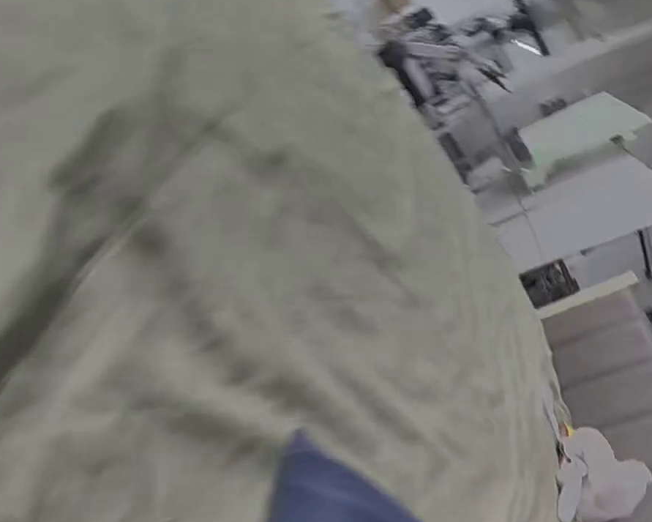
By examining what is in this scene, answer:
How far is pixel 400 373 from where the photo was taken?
269mm

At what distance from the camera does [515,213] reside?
141.62 inches

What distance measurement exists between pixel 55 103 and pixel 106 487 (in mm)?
144

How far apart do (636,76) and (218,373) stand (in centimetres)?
695.6

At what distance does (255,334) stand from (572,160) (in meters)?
4.49

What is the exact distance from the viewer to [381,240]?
35.1 centimetres

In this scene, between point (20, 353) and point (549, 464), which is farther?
point (549, 464)

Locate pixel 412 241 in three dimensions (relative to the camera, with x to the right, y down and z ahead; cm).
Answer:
(8.8, -2.1, 42.5)

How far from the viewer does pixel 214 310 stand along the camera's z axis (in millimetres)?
161

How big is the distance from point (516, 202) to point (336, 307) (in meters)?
3.99

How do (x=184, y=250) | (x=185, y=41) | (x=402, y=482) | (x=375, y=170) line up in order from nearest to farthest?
(x=184, y=250) → (x=402, y=482) → (x=185, y=41) → (x=375, y=170)

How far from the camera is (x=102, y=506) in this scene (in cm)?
8.8

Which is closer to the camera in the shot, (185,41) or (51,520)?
(51,520)

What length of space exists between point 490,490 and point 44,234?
385mm

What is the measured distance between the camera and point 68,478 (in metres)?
0.09

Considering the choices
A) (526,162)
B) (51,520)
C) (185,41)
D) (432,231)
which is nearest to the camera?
(51,520)

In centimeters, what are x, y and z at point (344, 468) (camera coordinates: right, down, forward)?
(0.8, 9.4, 17.2)

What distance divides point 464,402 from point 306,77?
1.156 feet

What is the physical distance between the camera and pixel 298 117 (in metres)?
0.33

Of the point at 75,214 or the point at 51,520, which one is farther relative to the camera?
the point at 75,214

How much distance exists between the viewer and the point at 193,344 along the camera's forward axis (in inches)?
5.68

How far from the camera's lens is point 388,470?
0.668ft

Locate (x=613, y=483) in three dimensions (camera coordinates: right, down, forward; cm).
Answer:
(61.0, 42.8, 63.6)
